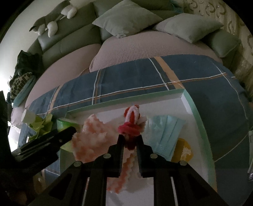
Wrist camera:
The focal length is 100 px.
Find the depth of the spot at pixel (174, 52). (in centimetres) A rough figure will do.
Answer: about 33 cm
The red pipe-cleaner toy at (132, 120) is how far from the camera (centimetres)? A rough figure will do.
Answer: about 11 cm
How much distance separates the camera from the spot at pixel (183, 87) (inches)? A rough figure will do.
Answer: about 8 in
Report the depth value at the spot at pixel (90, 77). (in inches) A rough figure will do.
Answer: about 13 in
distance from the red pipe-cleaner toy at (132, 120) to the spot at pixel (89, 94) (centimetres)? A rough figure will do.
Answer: about 21 cm
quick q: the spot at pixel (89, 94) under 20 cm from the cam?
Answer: no
